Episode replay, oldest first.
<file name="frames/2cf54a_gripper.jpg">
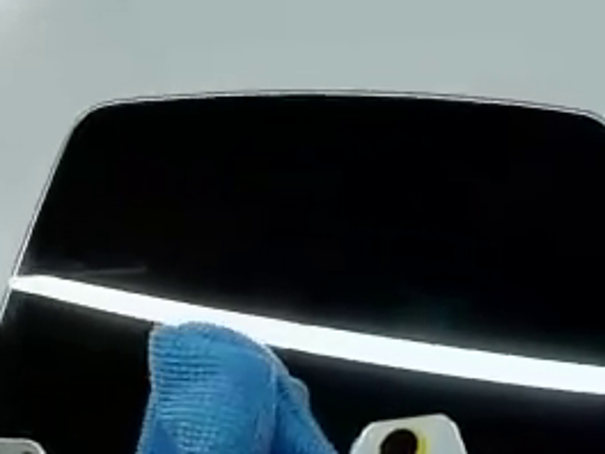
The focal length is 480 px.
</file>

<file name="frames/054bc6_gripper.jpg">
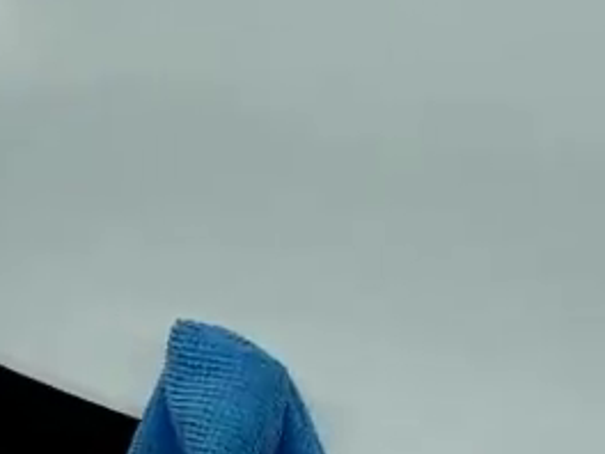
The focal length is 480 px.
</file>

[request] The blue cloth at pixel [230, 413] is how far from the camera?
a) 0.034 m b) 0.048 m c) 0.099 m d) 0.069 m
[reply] c
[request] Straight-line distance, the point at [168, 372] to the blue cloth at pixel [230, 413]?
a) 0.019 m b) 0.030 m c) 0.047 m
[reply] a
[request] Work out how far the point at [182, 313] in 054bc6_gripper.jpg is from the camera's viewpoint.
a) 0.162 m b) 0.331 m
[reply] a
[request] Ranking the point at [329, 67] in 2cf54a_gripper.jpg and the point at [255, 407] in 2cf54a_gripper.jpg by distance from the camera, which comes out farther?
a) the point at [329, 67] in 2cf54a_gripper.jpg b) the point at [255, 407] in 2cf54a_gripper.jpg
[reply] a
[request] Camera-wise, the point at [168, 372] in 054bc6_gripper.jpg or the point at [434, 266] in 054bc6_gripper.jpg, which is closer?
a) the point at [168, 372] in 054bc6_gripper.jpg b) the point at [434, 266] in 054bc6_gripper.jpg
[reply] a
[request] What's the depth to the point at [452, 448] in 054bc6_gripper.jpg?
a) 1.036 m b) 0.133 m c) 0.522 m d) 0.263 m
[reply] b
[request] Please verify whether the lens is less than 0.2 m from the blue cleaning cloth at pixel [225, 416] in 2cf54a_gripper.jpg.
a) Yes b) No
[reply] a
